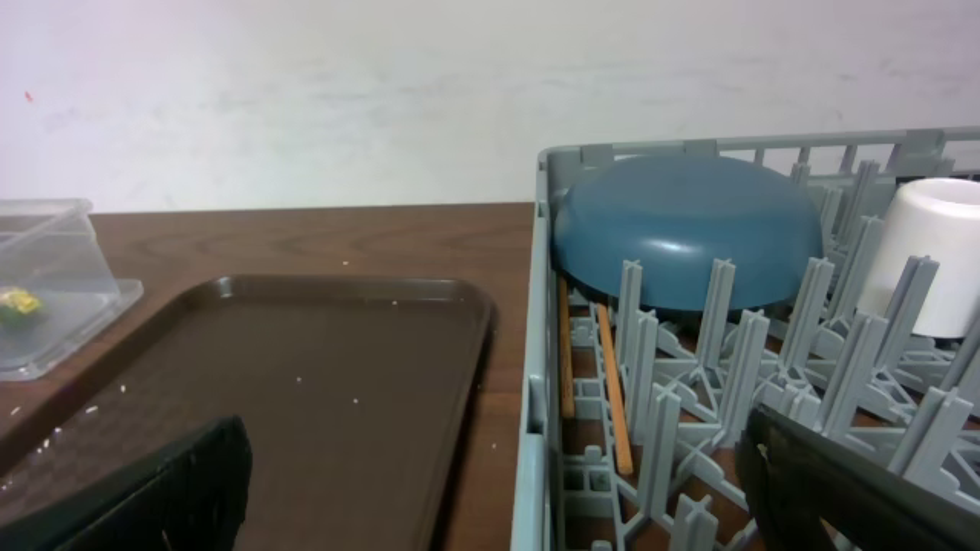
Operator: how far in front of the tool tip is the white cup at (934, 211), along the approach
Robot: That'd be 21.2 cm.
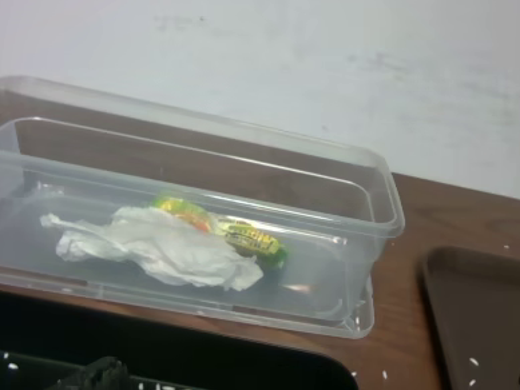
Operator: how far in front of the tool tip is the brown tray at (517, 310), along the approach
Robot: That'd be 25.9 cm.
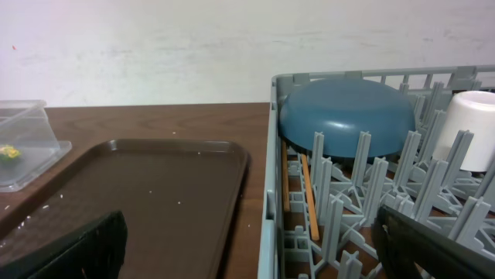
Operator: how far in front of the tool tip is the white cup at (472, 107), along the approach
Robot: That'd be 21.3 cm.
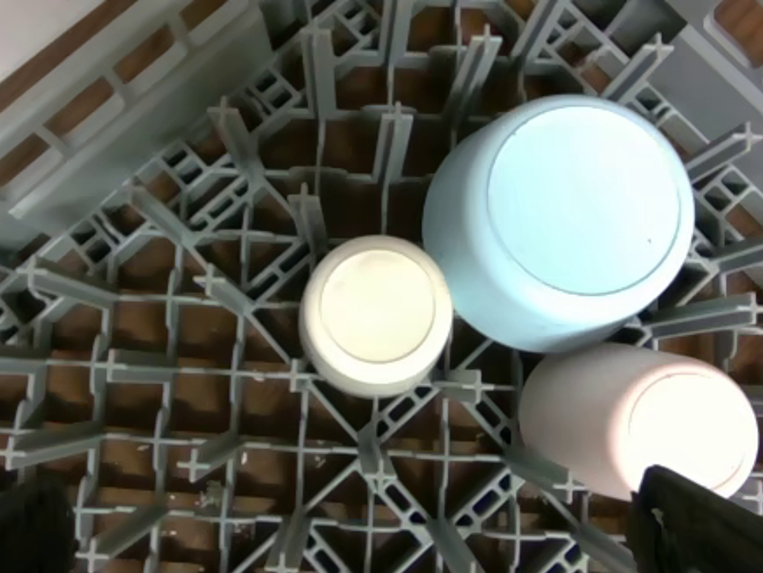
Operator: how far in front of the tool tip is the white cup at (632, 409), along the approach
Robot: That'd be 11.3 cm.
